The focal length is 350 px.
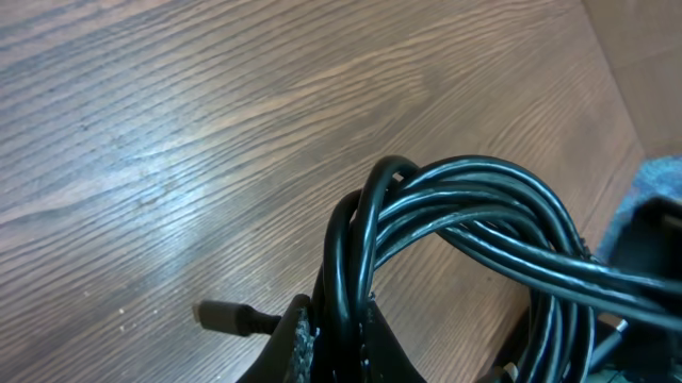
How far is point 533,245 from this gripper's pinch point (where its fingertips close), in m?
0.062

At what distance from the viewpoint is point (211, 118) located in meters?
0.268

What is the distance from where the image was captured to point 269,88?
29.7 centimetres

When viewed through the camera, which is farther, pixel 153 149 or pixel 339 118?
pixel 339 118

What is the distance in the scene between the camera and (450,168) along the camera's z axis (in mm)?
106

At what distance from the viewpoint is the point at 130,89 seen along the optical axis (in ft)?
0.790

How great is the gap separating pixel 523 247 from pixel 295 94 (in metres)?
0.251

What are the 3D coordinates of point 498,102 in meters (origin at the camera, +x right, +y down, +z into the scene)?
(0.215, -0.124, 0.475)

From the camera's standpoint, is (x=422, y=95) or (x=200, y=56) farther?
(x=422, y=95)

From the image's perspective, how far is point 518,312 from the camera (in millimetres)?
429

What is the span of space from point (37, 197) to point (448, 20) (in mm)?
458

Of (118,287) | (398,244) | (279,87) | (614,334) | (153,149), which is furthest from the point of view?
(614,334)

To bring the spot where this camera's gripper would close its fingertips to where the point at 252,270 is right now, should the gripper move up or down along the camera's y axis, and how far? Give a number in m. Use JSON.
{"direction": "down", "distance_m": 0.027}

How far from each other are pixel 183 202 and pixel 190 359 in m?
0.108

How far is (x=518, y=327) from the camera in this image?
1.392 feet

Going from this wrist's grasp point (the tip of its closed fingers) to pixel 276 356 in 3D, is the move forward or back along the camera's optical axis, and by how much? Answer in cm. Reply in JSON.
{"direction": "back", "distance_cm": 3.4}

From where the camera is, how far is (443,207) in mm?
103

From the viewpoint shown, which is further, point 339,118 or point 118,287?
point 339,118

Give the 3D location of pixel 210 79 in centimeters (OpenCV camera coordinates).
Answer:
(-10.4, -8.9, 27.2)

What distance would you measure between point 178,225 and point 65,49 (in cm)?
13.5

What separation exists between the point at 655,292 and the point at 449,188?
0.071m

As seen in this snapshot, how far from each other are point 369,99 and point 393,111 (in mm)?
33

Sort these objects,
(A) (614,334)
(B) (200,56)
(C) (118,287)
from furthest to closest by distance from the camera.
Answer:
(A) (614,334)
(B) (200,56)
(C) (118,287)

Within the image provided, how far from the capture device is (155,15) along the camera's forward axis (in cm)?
25.7

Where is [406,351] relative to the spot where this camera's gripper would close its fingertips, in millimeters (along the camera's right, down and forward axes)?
(63, 120, 236)

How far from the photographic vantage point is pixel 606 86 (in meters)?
0.684

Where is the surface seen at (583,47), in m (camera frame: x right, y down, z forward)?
(0.461, -0.277, 0.654)
